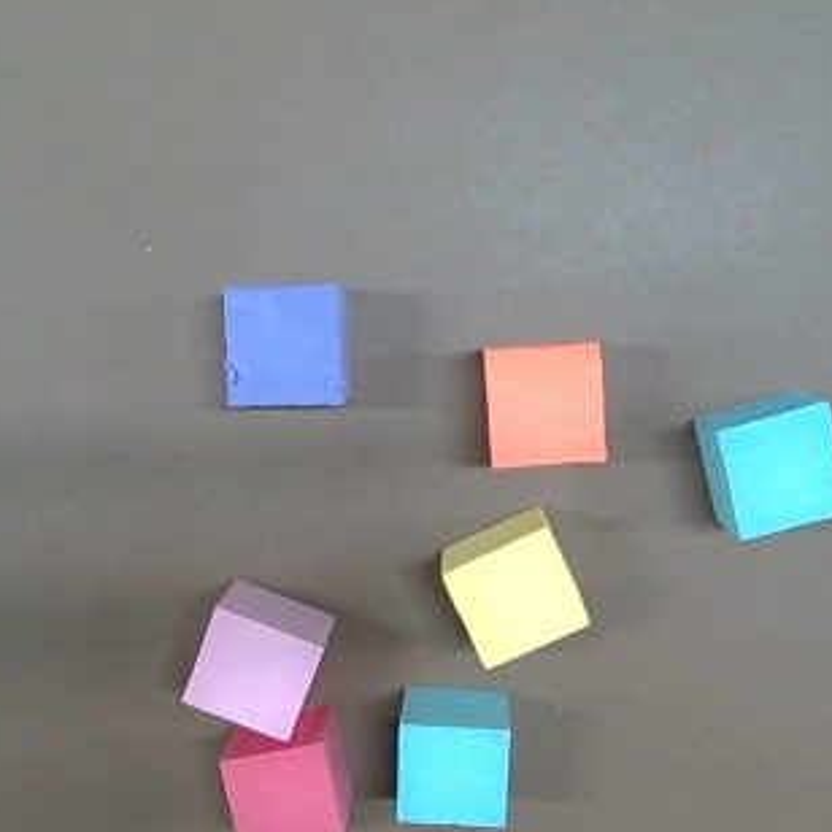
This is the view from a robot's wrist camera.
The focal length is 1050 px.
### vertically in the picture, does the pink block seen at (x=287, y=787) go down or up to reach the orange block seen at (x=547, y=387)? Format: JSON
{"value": "up"}

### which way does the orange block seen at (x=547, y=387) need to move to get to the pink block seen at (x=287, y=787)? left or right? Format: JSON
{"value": "left"}

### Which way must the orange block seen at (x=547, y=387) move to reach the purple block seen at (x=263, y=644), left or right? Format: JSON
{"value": "left"}

